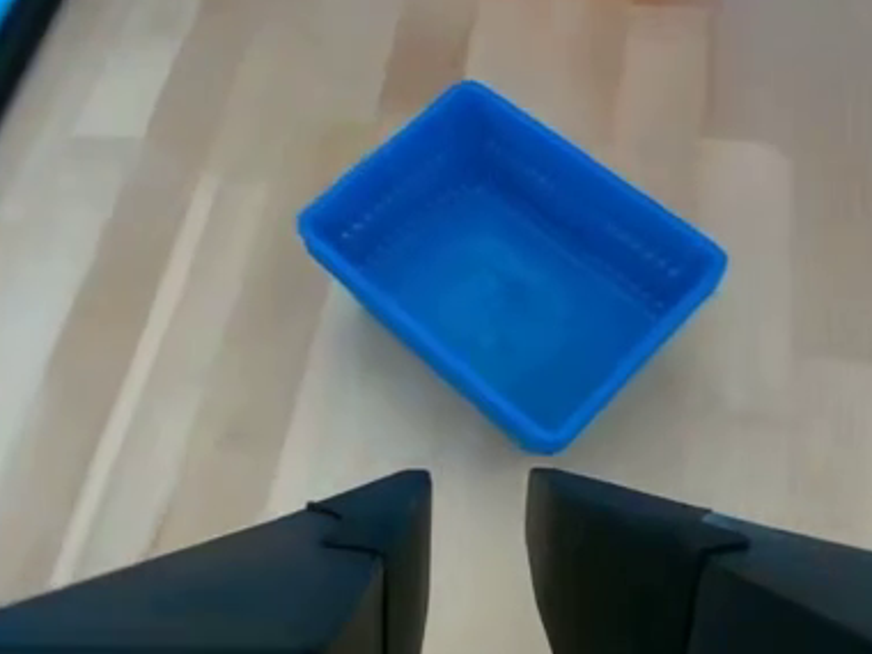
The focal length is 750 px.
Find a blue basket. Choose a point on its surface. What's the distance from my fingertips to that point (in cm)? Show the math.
Where the fingertips would meet: pixel (481, 510), depth ≈ 11.0 cm
Blue basket: pixel (510, 260), depth ≈ 38.6 cm
Ahead = object depth − fingertip depth = 38.6 − 11.0 = 27.6 cm
Right of the fingertips ≈ 4.1 cm
Down from the fingertips ≈ -8.1 cm
Distance = √(ahead² + right² + down²) = √(27.6² + 4.1² + (-8.1)²) = 29.1 cm
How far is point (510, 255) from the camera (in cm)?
38.7
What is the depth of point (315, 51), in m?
0.490
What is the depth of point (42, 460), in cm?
38.9
